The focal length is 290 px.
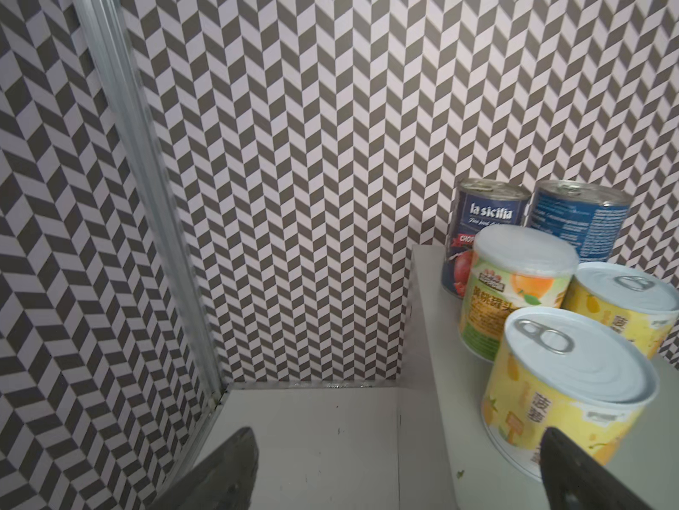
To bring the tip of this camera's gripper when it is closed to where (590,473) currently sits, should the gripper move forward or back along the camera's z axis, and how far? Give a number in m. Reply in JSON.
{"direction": "back", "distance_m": 0.033}

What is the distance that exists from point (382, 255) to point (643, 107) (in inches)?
19.69

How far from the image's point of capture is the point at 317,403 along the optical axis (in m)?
0.599

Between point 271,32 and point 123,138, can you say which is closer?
point 271,32

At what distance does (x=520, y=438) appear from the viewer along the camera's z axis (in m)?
0.137

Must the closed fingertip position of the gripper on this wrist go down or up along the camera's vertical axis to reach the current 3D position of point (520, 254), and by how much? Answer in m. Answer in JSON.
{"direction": "up", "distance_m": 0.060}

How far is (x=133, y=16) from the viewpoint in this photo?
1.533 feet

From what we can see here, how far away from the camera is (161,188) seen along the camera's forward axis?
0.538 m

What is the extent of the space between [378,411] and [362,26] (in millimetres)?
627

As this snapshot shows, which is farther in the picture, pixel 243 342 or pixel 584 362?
pixel 243 342

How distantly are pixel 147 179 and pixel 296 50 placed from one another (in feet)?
0.979

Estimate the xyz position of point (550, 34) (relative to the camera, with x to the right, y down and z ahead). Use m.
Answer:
(0.313, -0.306, 0.393)

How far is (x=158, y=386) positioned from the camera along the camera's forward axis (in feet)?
1.814

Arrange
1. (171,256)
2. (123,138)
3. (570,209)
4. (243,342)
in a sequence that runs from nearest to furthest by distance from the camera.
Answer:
1. (570,209)
2. (123,138)
3. (171,256)
4. (243,342)

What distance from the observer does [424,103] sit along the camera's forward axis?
17.71 inches

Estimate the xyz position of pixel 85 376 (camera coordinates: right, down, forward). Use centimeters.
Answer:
(-32.5, 15.2, 43.3)

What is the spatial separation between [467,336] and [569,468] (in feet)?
0.560

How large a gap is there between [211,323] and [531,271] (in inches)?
24.47

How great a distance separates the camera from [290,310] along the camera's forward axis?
24.19 inches

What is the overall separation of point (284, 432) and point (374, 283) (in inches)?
12.59

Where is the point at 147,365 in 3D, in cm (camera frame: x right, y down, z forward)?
(-31.2, 17.7, 53.3)

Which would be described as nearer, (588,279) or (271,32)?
(588,279)

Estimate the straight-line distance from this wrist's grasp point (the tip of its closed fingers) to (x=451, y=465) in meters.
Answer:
0.089

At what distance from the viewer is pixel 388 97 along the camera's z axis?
17.93 inches

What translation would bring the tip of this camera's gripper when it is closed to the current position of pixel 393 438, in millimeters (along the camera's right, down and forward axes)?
(87, 272, 425)

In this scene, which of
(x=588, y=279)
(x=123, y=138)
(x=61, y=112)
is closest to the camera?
(x=588, y=279)

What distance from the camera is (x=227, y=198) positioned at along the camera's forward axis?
0.546 metres
